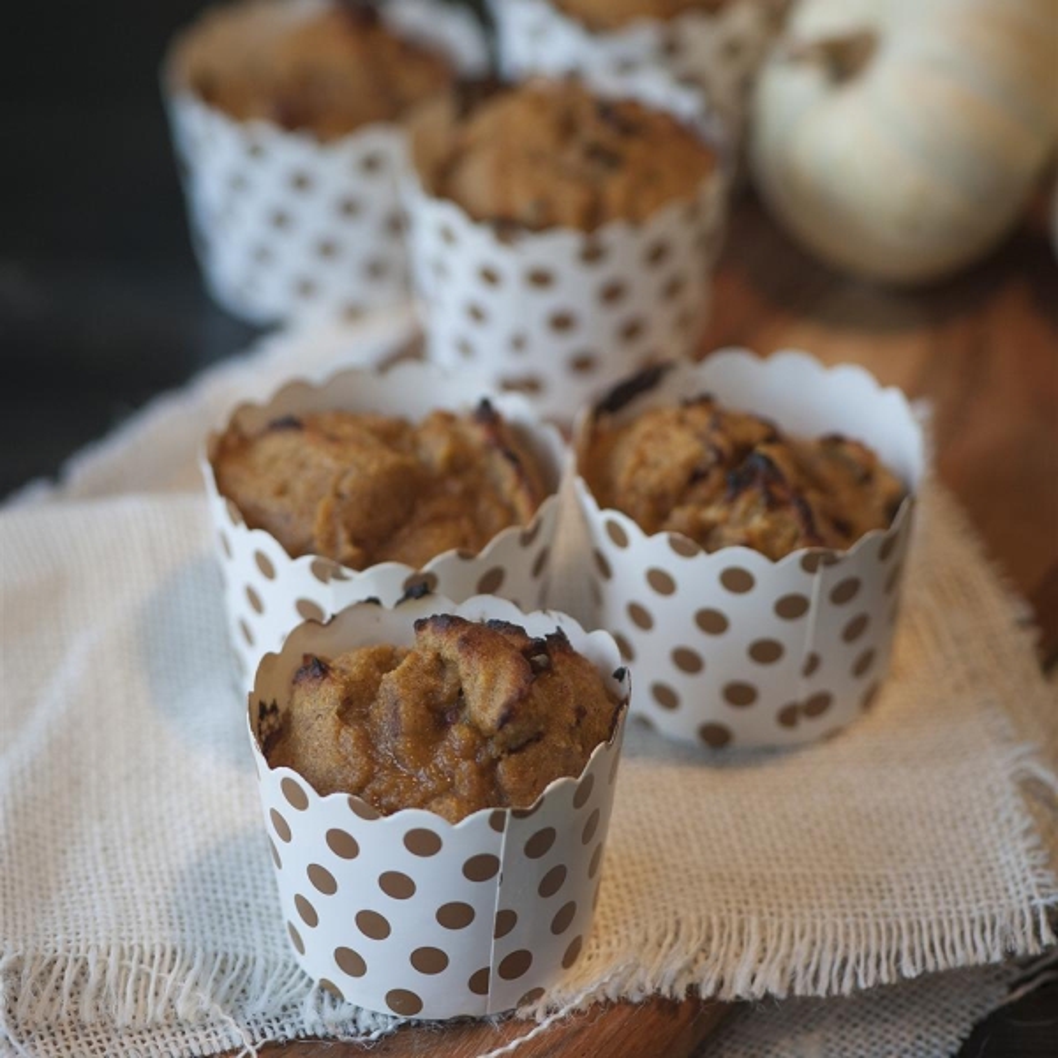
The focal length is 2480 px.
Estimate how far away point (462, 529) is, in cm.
52.4
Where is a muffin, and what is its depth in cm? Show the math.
Pixel: (438, 797)
Endpoints: (427, 1016), (448, 600)
Size in pixels = √((448 - 427)² + (1016 - 600)²) = 417 px
True size ≈ 7.7 cm
Distance = focal length · true size / size in pixels = 2480 · 7.7 / 417 = 45.8 cm
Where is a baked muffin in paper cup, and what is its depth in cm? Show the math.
Pixel: (429, 866)
Endpoints: (362, 605), (482, 1014)
Size in pixels = √((482 - 362)² + (1014 - 605)²) = 426 px
True size ≈ 7.8 cm
Distance = focal length · true size / size in pixels = 2480 · 7.8 / 426 = 45.4 cm
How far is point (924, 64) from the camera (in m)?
0.656
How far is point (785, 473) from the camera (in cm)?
52.8
